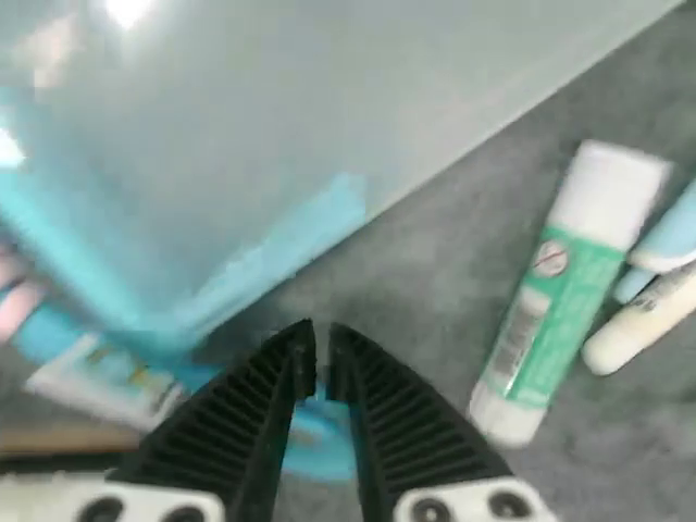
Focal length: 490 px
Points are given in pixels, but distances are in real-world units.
The segment joining point (342, 25) and point (546, 49) has a length of 4.9 centimeters.
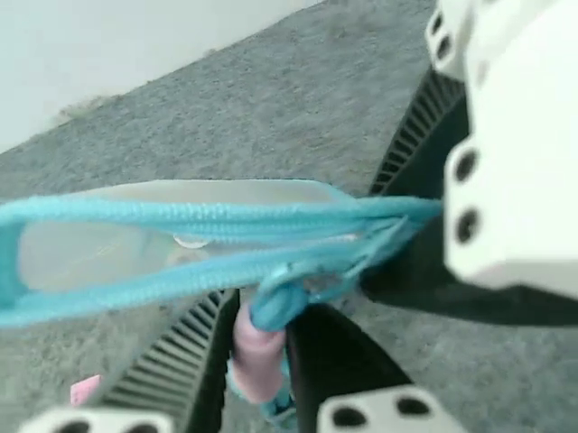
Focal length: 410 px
The segment joining point (343, 102) and point (103, 138) has a length of 19.6 centimeters.
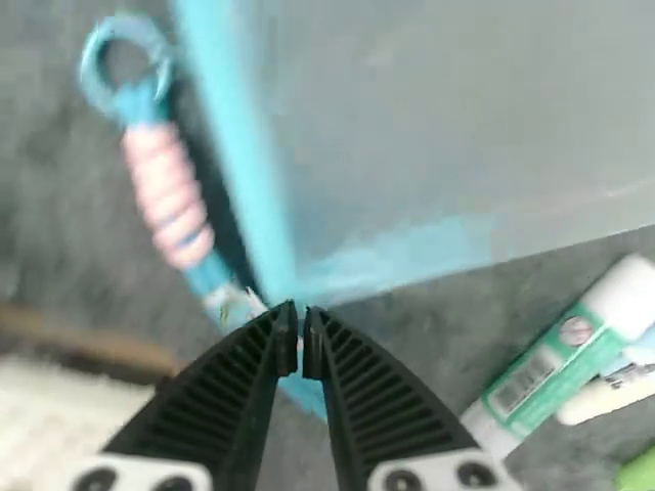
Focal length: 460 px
The segment joining point (429, 102) and point (466, 171) has a length of 2.4 centimeters.
